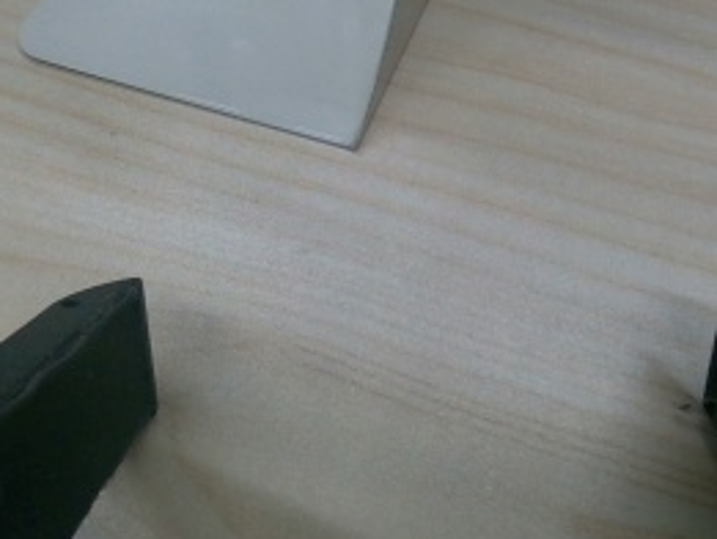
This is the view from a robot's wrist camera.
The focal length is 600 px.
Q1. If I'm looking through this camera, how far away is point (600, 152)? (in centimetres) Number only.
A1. 11.9

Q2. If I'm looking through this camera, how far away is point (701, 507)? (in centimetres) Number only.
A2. 8.8

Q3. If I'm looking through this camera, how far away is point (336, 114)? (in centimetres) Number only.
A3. 12.4

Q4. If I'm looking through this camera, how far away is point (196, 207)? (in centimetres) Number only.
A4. 11.5

